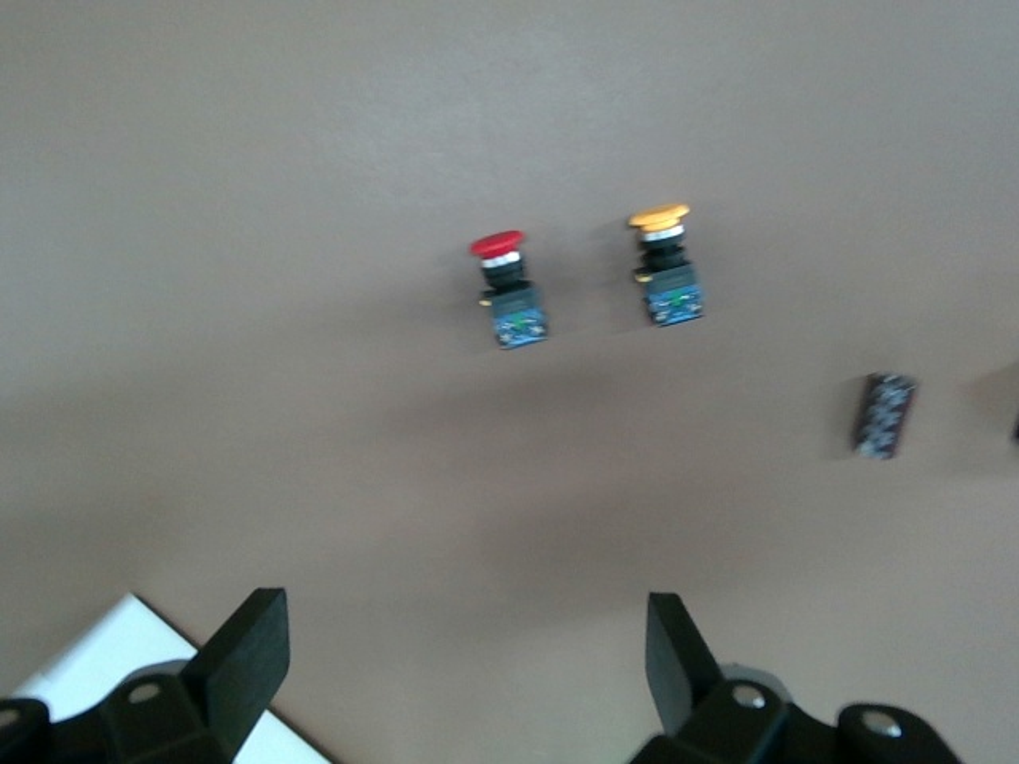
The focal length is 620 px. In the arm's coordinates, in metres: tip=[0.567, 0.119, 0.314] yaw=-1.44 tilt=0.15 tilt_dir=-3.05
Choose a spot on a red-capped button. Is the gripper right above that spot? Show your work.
Red-capped button: at (497, 245)
Where the gripper would land: (497, 352)
Error right in the picture ≈ 0.003 m
Error up in the picture ≈ 0.081 m
Picture right, in the arm's axes = (cos(yaw), sin(yaw)) = (cos(-1.44), sin(-1.44)) = (0.130, -0.991)
Picture up, in the arm's axes = (-sin(yaw), cos(yaw)) = (0.991, 0.130)
Move = error right × picture right + error up × picture up = 0.003 × (0.130, -0.991) + 0.081 × (0.991, 0.130) = (0.081, 0.008) m
Goal = tip + move = (0.567, 0.119) + (0.081, 0.008) = (0.648, 0.127) m
Length of the move = √(0.081² + 0.008²) = 0.081 m
Lined up (within 0.02 m)? 0.081 ≥ 0.02, so no
